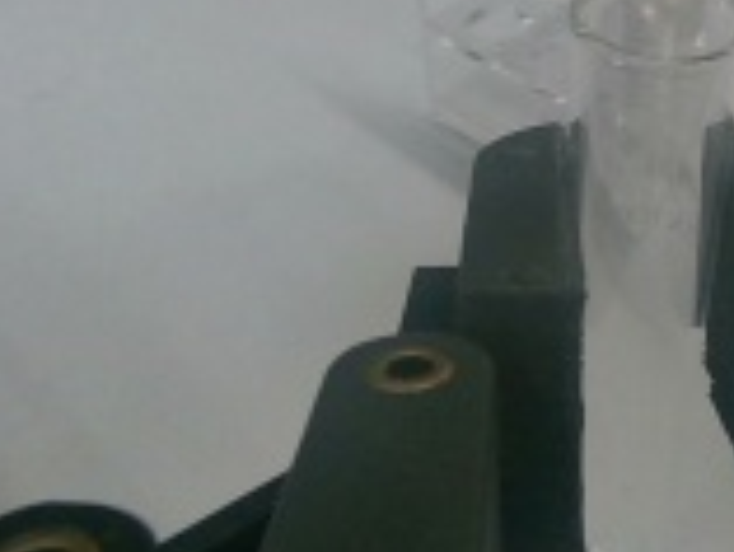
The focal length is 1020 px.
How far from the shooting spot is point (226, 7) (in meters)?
0.356

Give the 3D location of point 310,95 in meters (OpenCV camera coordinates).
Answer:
(-0.016, -0.055, 0.319)

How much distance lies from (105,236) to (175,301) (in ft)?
0.108

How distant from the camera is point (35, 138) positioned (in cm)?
31.9

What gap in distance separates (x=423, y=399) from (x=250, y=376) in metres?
0.183

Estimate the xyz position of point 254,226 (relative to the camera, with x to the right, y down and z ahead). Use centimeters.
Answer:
(-2.9, -1.3, 28.3)

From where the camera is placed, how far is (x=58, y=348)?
10.40 inches

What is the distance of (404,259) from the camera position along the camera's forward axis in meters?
0.268

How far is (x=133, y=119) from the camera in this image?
0.320m

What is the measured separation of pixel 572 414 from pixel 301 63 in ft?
0.879

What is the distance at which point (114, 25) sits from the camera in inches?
13.93

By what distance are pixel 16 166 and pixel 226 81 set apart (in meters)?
0.064

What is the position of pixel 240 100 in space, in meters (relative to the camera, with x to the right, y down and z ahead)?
(-0.037, -0.054, 0.320)

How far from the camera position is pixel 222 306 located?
0.870 ft

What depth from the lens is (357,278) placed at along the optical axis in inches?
10.44

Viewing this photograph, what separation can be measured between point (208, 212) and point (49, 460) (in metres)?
0.079

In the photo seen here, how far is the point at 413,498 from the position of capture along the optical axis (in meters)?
0.062
